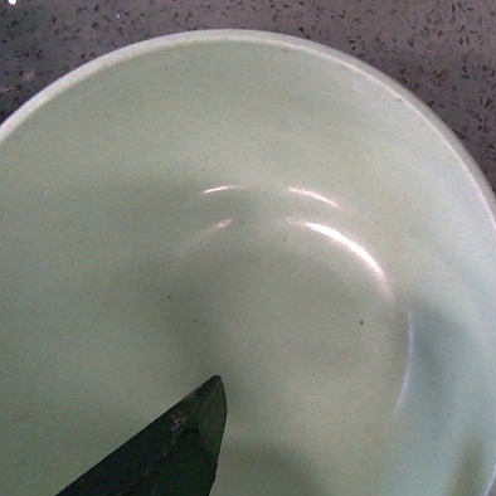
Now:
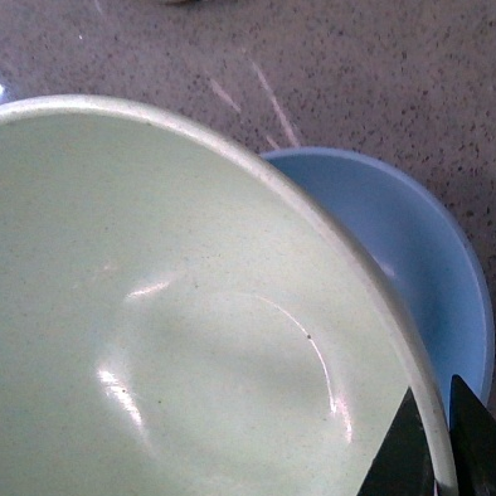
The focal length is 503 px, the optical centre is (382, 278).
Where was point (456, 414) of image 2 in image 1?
on the gripper
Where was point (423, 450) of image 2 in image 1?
on the gripper
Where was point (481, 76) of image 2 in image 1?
out of view
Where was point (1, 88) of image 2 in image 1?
out of view
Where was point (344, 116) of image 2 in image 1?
out of view
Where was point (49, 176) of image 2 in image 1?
out of view
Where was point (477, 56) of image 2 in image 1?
out of view
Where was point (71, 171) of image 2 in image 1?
out of view
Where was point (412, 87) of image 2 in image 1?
out of view
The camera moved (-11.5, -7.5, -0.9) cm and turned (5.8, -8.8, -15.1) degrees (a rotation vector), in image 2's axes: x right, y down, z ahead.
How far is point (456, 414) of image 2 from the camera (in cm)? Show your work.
Same point in image 1: it moves with the camera, so can't triangulate
Depth by eye ≈ 8.5 cm
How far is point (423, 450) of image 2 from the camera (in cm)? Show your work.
Same point in image 1: it moves with the camera, so can't triangulate
Depth by eye ≈ 7.6 cm
